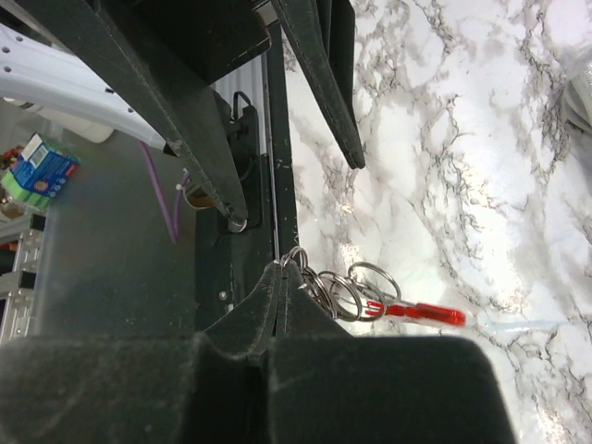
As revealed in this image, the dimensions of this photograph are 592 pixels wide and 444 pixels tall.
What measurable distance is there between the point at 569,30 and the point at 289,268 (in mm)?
460

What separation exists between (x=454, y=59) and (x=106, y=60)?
440mm

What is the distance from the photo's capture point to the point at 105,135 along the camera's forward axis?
70.4 centimetres

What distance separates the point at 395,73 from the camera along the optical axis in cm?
47.5

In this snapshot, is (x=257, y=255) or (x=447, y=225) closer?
(x=447, y=225)

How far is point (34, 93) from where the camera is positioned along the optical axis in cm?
34.8

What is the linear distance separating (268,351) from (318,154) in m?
0.464

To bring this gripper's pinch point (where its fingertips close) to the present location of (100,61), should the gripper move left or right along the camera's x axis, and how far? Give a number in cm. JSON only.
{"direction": "left", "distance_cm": 5.9}

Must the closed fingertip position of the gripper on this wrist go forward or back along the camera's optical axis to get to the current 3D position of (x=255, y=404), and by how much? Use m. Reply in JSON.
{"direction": "back", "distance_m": 0.091}

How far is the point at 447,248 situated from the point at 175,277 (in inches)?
14.71

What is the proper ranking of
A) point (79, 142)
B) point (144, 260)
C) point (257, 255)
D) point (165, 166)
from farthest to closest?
point (79, 142), point (165, 166), point (144, 260), point (257, 255)

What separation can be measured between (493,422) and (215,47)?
172mm

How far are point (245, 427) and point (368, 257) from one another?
1.214 ft

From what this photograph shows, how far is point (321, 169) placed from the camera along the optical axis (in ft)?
1.579

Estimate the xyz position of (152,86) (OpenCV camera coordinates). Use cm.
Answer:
(-5.0, -4.7, 12.3)

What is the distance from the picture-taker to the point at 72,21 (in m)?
0.113

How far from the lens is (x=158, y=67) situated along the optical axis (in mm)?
132

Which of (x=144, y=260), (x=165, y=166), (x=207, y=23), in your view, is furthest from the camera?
(x=165, y=166)

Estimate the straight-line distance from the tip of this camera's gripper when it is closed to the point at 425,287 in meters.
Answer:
0.278

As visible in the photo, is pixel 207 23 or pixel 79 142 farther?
pixel 79 142

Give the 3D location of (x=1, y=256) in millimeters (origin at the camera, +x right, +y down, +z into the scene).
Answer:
(-618, 68, 746)

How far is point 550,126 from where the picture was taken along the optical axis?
0.376 meters

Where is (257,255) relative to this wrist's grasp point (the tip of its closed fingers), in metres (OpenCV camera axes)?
(-0.048, 0.023, 0.334)

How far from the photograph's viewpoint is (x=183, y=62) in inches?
6.21

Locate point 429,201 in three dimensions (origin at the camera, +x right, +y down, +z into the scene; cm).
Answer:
(14.8, -2.6, 40.8)

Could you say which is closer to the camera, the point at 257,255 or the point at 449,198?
the point at 449,198

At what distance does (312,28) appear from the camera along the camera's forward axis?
0.369 ft
